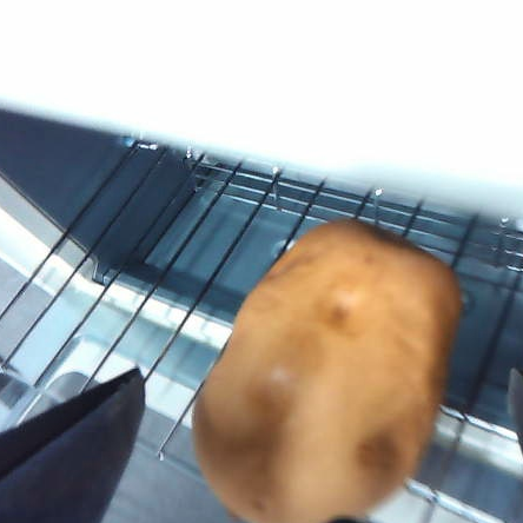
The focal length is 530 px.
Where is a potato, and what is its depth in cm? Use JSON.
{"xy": [328, 376], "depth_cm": 11.7}
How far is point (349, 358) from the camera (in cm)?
11.8
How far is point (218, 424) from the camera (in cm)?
12.5
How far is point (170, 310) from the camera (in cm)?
26.1
